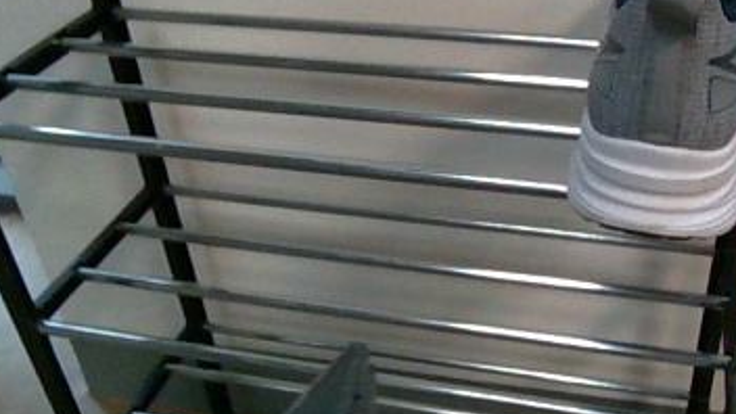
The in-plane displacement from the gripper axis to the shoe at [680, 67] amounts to 7 cm to the right and 5 cm down.
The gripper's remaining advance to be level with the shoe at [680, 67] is 23 cm.
